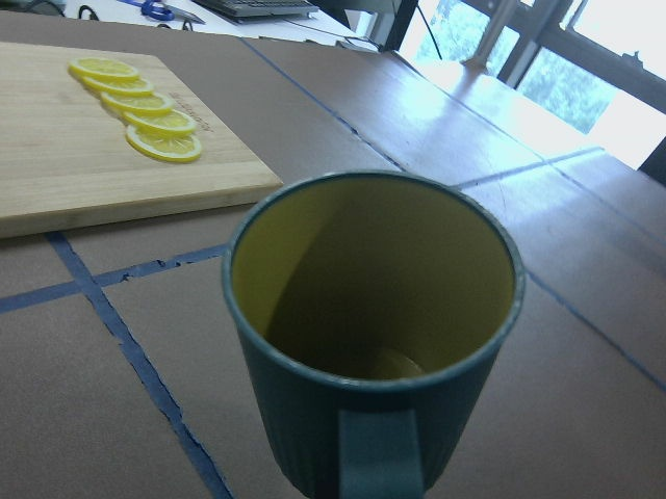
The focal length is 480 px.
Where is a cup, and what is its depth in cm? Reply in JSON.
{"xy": [348, 384], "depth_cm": 10.5}
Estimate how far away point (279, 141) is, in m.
0.516
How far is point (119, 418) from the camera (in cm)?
22.8
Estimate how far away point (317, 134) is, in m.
0.570
